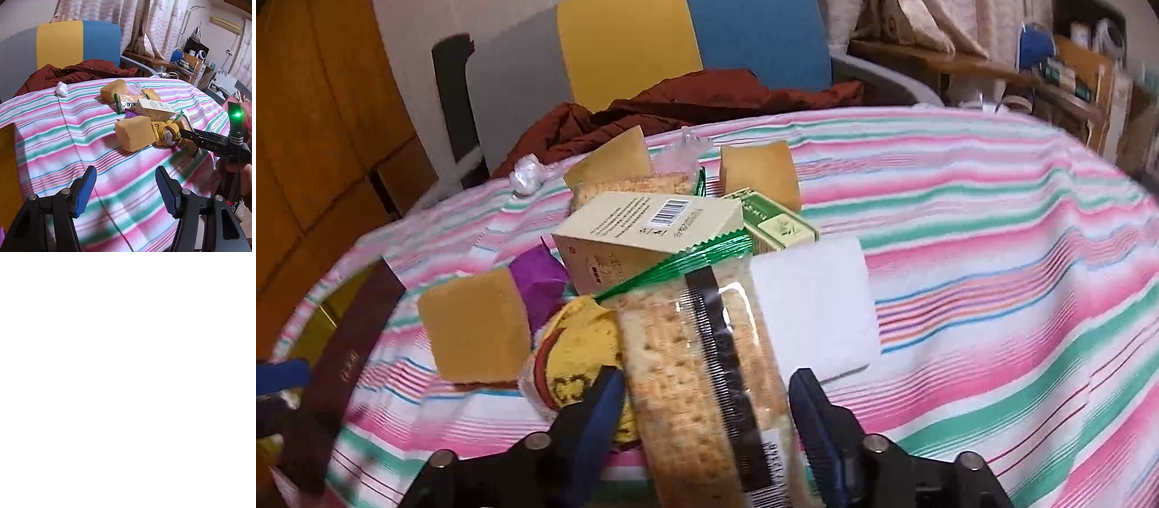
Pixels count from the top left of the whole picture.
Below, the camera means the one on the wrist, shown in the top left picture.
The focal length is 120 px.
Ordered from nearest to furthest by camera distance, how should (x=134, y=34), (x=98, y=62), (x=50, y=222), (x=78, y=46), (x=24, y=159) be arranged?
1. (x=50, y=222)
2. (x=24, y=159)
3. (x=98, y=62)
4. (x=78, y=46)
5. (x=134, y=34)

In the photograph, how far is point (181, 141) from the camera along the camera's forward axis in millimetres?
287

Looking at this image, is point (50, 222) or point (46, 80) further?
point (46, 80)

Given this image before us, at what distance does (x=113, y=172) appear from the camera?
197mm

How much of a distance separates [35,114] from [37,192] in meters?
0.217

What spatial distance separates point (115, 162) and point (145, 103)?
16.4 cm

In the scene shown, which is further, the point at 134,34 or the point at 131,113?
the point at 134,34

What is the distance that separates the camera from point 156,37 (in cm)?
117.6

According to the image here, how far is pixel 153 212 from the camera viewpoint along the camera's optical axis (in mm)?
150

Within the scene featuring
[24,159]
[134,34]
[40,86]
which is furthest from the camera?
[134,34]

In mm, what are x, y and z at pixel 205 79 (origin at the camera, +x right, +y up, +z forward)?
(1913, 1158, 2282)

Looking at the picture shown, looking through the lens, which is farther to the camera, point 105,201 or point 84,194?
point 105,201

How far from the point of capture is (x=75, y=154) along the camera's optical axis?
0.203m

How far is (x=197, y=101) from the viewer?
1.676 feet

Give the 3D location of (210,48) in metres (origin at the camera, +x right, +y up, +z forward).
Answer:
(2.017, 1.920, 1.898)

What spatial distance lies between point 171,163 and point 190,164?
5.3 centimetres

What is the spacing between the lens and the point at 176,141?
0.810 ft

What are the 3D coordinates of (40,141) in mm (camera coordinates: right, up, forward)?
(-182, -30, 207)

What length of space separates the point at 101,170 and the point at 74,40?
3.193 feet

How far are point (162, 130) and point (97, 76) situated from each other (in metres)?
0.473

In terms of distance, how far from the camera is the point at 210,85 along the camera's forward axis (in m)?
2.216

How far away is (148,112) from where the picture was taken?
0.929 ft

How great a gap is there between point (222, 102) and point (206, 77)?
2.415 ft
